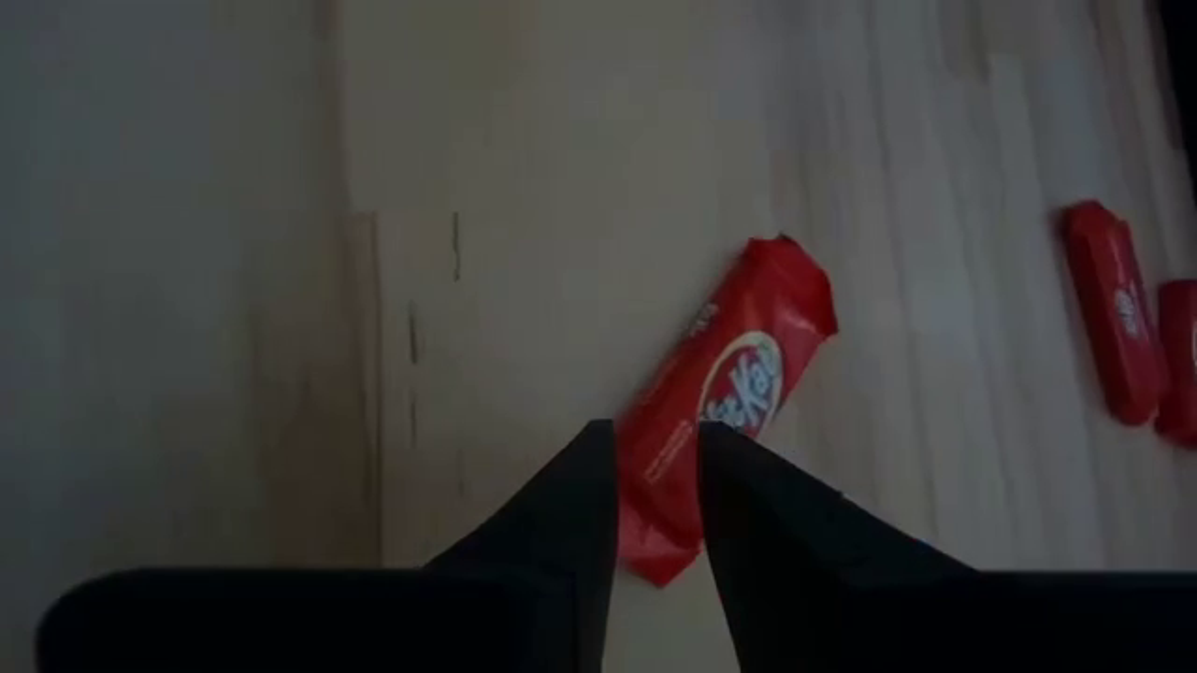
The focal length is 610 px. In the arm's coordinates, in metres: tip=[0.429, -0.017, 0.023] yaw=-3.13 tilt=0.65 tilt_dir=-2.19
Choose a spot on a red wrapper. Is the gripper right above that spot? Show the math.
Red wrapper: at (730, 374)
Where the gripper would land: (592, 443)
Error right in the image ~ 0.031 m
Error up in the image ~ 0.016 m
Image right, in the arm's axes = (cos(yaw), sin(yaw)) = (cos(-3.13), sin(-3.13)) = (-1.000, -0.012)
Image up, in the arm's axes = (-sin(yaw), cos(yaw)) = (0.012, -1.000)
Move = error right * image right + error up * image up = 0.031 * (-1.000, -0.012) + 0.016 * (0.012, -1.000) = (-0.031, -0.016) m
Goal = tip + move = (0.429, -0.017) + (-0.031, -0.016) = (0.398, -0.033) m
Distance to move = sqrt((-0.031)**2 + (-0.016)**2) = 0.035 m
Lined up (within 0.02 m)? 0.035 >= 0.02, so no
